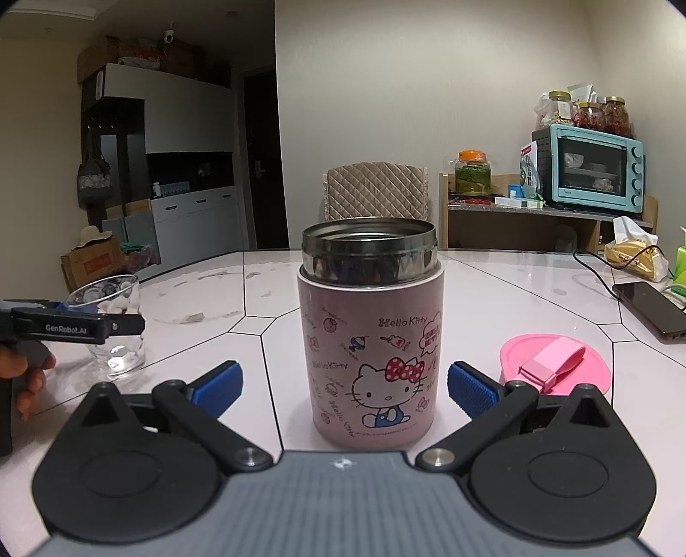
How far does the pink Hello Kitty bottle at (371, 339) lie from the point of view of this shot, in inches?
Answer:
Approx. 6.0 inches
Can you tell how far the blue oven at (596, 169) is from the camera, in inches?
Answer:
Approx. 33.6 inches
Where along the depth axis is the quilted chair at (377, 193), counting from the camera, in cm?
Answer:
Approx. 124.0 centimeters
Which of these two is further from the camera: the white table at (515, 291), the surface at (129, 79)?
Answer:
The surface at (129, 79)
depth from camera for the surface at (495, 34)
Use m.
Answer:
Approx. 0.963 meters
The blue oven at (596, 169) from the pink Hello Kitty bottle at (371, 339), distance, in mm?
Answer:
Approx. 1257 millimeters
